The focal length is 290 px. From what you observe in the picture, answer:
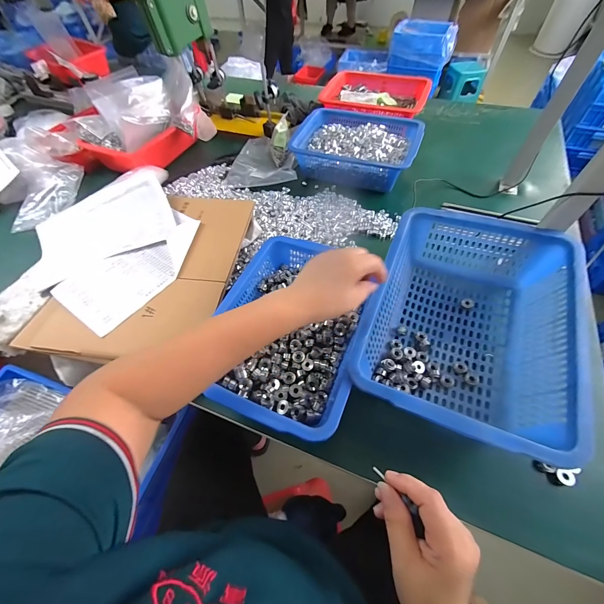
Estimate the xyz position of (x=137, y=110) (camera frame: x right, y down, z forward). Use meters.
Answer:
(-0.459, -0.534, 0.795)

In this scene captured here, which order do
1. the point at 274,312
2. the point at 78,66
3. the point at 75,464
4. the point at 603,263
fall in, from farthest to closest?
the point at 603,263
the point at 78,66
the point at 274,312
the point at 75,464

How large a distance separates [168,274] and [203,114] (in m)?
0.65

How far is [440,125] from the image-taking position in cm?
94.4

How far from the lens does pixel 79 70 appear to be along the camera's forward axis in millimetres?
1100

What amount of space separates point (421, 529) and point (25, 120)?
4.976ft

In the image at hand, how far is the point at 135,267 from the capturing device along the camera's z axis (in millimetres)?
560

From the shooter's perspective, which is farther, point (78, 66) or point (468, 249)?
point (78, 66)

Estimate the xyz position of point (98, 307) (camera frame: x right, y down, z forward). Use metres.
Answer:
(-0.357, 0.010, 0.500)

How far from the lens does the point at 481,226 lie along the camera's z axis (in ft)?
1.61

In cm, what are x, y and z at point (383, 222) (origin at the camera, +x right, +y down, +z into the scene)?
(19.3, -18.8, 67.4)

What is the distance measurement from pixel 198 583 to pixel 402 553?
16.9 centimetres

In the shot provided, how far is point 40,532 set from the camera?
0.16 meters

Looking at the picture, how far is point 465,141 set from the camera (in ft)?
2.91

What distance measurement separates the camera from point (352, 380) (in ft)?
1.23

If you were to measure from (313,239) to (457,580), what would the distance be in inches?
22.17

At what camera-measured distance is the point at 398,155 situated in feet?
2.36

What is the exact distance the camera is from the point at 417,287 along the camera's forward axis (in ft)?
1.84

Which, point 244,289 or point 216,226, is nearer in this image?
point 244,289

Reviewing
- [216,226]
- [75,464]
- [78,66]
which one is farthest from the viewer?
[78,66]

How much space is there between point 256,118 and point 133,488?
1.06 meters

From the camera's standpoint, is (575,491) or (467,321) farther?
(467,321)

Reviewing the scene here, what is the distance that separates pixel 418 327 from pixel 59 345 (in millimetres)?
609
